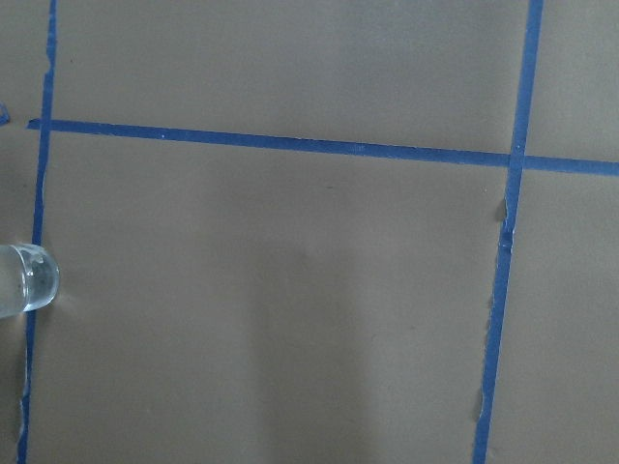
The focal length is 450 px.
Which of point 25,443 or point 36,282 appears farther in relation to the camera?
point 25,443

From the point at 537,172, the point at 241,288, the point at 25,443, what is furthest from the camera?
the point at 25,443

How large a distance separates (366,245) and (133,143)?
0.22m

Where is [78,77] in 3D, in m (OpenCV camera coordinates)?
(-0.204, -0.135, 0.393)

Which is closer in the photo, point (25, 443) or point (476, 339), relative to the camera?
point (476, 339)

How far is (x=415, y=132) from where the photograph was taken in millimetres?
352

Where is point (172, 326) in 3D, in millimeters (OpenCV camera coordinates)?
(-120, 83, 388)

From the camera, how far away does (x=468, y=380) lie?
1.158ft

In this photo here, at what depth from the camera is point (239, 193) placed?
0.38m

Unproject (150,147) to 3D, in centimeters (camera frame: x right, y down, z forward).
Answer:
(-13.8, -7.2, 38.6)

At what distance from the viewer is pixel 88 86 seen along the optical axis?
392mm

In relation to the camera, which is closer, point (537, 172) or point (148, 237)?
point (537, 172)

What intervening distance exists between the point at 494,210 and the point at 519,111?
0.253 ft

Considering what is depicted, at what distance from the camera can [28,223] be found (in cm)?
40.6

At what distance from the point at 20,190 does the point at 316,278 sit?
28.2cm

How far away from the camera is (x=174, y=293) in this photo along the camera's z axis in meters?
0.39

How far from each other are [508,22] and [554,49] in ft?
0.13

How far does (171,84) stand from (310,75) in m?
0.12

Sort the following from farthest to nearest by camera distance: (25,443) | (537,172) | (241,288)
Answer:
(25,443)
(241,288)
(537,172)

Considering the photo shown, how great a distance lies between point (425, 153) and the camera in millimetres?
352

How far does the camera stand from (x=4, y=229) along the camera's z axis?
41.0 cm

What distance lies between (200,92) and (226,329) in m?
0.20

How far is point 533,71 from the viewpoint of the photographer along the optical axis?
1.108ft
